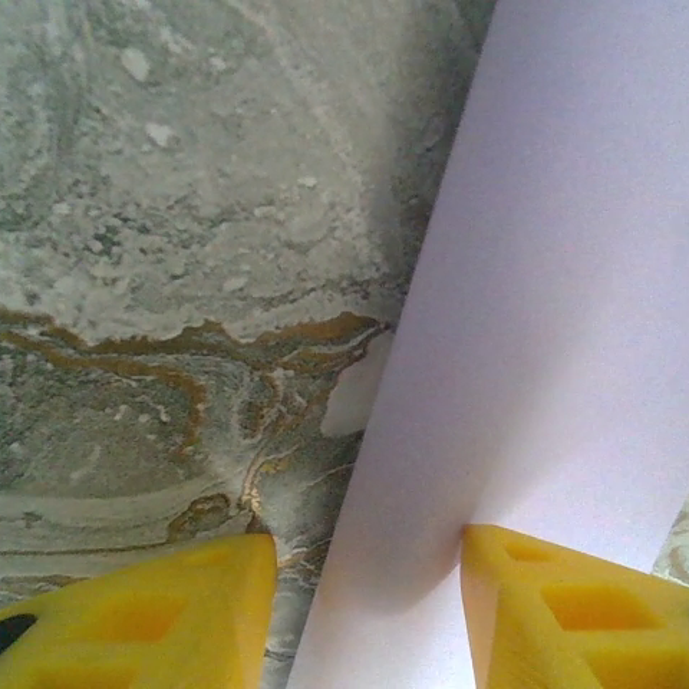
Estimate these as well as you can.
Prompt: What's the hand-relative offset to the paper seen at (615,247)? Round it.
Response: 4 centimeters to the right / 5 centimeters up / 2 centimeters forward

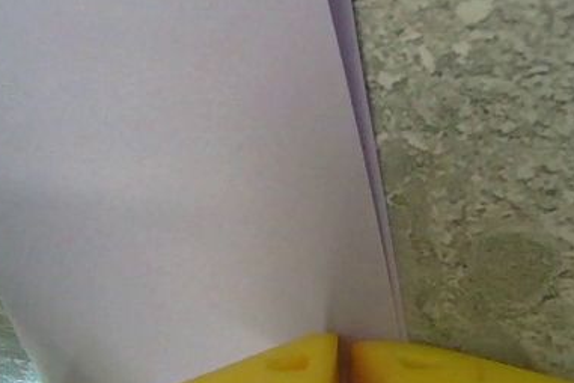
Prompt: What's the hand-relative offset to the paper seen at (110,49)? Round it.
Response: 4 centimeters to the left / 5 centimeters up / 2 centimeters forward

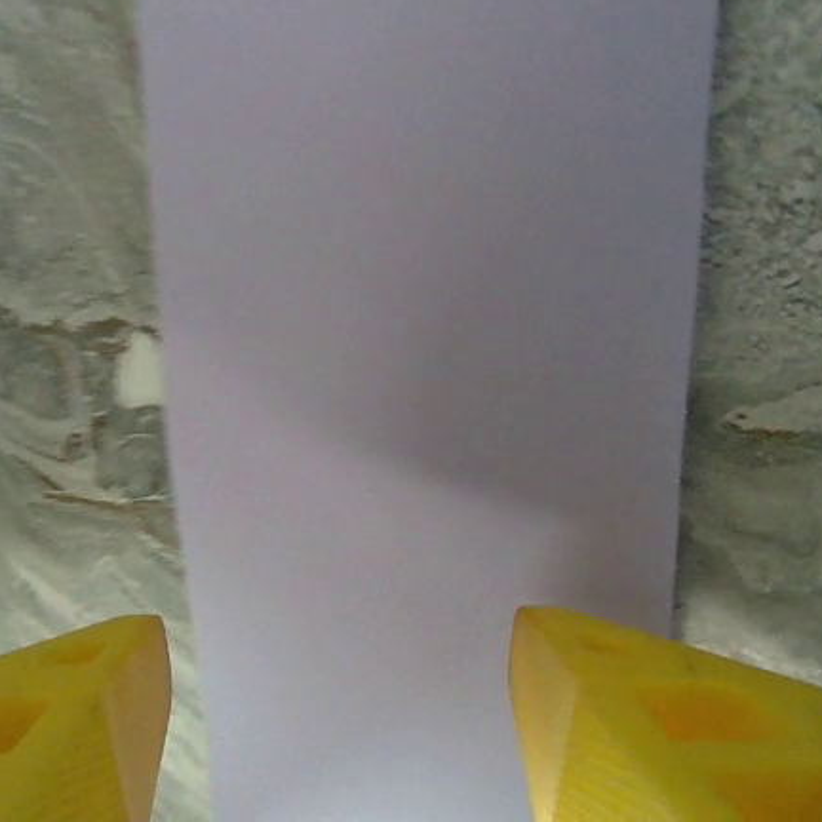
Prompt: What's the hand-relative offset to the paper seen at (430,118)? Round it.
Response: 1 centimeter to the right / 6 centimeters up / 5 centimeters forward

